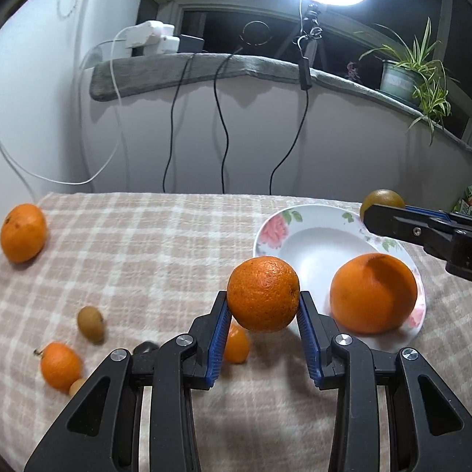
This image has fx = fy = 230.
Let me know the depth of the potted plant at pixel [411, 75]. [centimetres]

~35.4 cm

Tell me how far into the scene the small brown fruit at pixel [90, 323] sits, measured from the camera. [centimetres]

~11.9 cm

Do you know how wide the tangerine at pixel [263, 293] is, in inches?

~1.3 in

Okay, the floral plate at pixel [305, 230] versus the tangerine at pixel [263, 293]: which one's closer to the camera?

the tangerine

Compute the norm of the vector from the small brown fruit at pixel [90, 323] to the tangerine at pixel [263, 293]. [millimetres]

~134 mm

